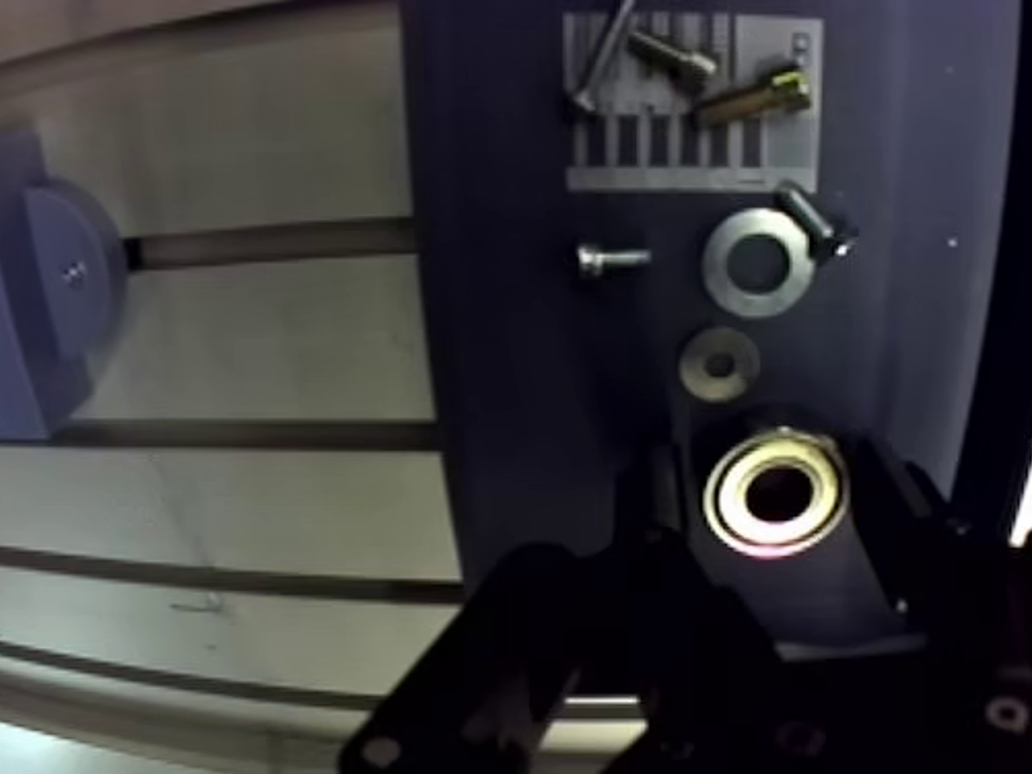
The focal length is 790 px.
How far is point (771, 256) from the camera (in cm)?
15.9
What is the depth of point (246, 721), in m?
0.239
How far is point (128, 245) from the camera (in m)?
0.166
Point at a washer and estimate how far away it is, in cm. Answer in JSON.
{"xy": [759, 221], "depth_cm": 15.4}
